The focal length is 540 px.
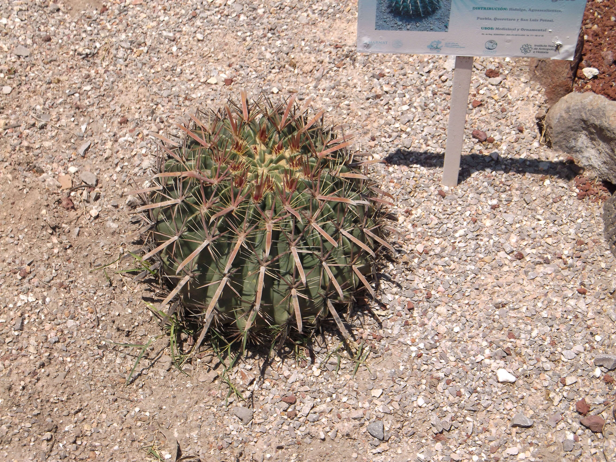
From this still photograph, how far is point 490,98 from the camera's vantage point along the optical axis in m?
3.87

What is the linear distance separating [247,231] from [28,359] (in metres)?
1.45

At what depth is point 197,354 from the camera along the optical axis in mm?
2997

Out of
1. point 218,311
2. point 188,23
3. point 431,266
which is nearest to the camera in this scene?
point 218,311

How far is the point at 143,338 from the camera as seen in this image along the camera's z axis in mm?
3046

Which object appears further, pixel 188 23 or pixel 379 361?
pixel 188 23

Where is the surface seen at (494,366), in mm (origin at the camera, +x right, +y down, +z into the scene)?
(1022, 745, 2940)

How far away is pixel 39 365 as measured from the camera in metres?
2.82

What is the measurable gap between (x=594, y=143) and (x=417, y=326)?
1.75m

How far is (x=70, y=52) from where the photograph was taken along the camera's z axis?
4.01 metres

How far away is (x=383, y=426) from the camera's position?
9.09 ft

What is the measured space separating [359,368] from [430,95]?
6.77ft

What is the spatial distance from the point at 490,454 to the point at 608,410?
682 mm

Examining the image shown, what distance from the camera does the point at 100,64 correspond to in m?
4.00

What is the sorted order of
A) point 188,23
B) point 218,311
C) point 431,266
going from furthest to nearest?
point 188,23 > point 431,266 > point 218,311

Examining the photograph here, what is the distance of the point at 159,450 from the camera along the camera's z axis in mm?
2700

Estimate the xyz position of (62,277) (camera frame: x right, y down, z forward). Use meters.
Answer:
(-1.43, 0.27, 3.11)

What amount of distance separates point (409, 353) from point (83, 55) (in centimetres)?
318

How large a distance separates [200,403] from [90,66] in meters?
2.64

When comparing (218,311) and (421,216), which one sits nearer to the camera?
(218,311)

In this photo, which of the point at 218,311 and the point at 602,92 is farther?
the point at 602,92

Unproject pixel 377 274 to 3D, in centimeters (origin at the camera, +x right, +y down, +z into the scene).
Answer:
(43, 26, 326)

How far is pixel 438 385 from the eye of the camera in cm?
289
